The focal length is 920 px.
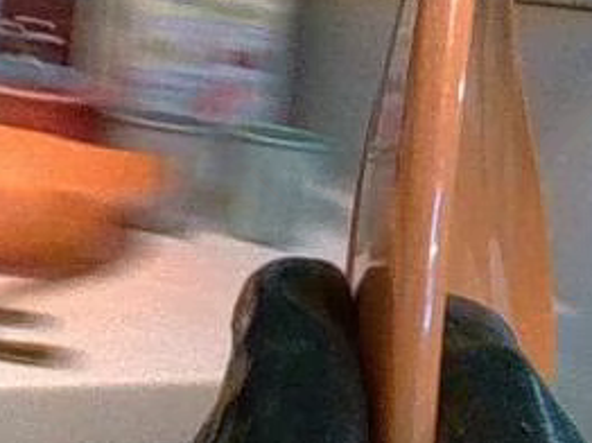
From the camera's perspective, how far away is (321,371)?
69 mm

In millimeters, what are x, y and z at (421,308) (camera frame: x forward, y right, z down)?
(69, 9, 7)

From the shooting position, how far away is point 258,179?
664 millimetres

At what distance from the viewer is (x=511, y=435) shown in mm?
63

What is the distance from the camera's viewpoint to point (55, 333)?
1.487 ft

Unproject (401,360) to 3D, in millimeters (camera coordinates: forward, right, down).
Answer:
(68, 8, 10)

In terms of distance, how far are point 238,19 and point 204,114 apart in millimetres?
82

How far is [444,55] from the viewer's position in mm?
76

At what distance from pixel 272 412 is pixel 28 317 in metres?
0.425

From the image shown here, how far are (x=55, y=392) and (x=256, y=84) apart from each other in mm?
429

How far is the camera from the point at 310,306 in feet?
0.255

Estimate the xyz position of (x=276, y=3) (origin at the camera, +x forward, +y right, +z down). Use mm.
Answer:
(771, -16, -181)

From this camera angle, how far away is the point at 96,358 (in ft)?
1.431

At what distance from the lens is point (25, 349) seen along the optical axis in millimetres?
425

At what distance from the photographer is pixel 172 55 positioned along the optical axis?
0.734 m
